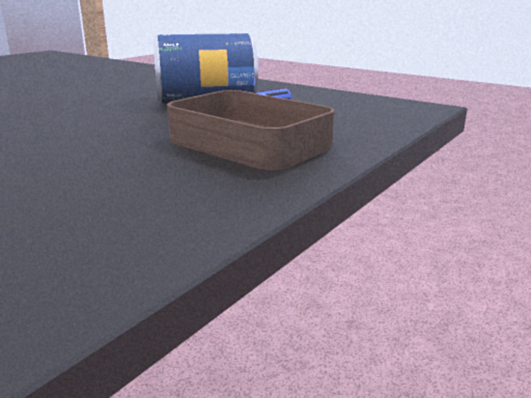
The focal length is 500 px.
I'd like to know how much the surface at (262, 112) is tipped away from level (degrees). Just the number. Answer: 90
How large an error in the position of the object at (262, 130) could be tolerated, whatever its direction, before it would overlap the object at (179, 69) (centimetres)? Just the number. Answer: 6.4
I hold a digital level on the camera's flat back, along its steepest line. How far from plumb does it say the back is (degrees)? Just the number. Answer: 24
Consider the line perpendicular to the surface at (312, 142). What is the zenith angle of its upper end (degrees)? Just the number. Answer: 90
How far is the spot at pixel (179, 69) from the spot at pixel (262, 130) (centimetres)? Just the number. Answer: 20.7
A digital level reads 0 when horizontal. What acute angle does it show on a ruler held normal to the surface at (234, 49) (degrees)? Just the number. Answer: 40
